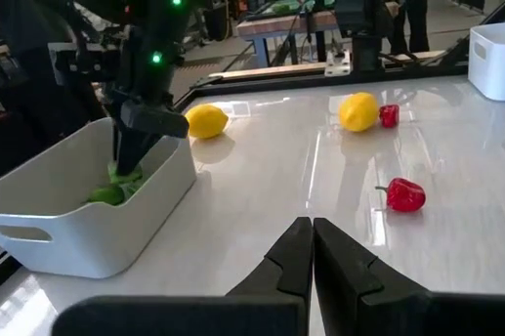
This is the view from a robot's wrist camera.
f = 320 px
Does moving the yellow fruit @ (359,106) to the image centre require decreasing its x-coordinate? yes
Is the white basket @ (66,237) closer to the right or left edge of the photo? left
